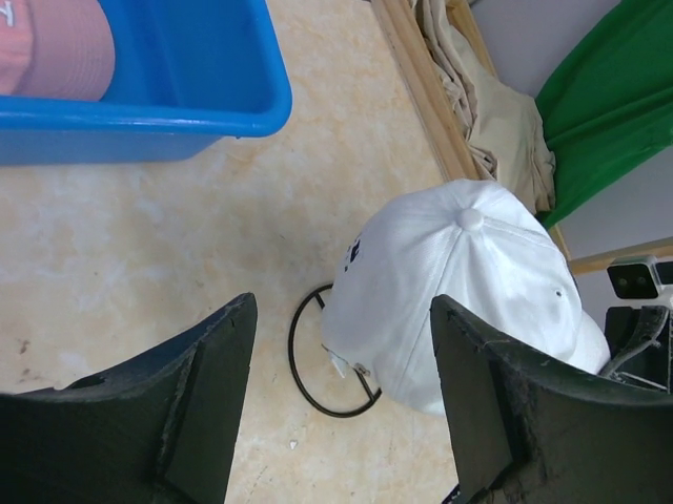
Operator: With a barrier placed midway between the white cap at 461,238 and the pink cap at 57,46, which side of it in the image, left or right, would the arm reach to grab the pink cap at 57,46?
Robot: left
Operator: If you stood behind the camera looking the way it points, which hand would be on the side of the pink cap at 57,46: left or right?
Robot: left
